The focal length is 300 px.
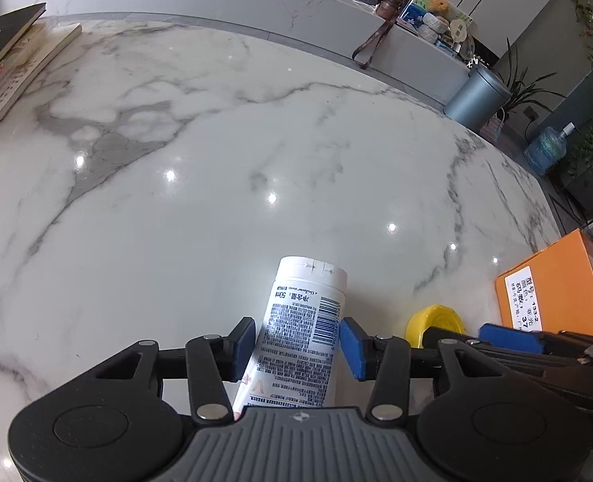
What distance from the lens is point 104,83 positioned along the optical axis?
0.733ft

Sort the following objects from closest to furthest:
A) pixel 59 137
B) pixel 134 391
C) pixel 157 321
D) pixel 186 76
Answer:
pixel 134 391 < pixel 157 321 < pixel 59 137 < pixel 186 76

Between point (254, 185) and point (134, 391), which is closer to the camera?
point (134, 391)

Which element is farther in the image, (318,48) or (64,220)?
(318,48)

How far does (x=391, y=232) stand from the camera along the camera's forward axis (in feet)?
0.809

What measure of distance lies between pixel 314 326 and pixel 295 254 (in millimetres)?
69

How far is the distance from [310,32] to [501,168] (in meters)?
1.297

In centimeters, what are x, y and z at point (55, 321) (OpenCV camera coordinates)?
(-14.1, 4.5, 12.6)

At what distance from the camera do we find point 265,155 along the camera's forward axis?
9.42 inches

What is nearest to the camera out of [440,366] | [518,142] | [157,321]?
[440,366]

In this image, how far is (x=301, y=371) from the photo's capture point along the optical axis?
0.132m

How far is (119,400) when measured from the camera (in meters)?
0.055

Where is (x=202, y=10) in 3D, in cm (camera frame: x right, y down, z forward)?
(-47.7, -117.6, 112.1)

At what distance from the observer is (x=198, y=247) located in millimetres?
182

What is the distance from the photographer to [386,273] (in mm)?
223

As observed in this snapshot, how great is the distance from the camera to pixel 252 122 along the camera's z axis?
255mm

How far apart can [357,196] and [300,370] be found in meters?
0.164

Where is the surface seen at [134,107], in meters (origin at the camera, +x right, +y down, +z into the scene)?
(-0.146, -0.122, 0.220)

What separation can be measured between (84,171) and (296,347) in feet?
0.636

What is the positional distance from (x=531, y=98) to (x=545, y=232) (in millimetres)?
1868

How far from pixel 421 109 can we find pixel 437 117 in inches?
1.29

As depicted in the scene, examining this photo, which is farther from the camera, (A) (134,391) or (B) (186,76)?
(B) (186,76)

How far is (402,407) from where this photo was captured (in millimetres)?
59
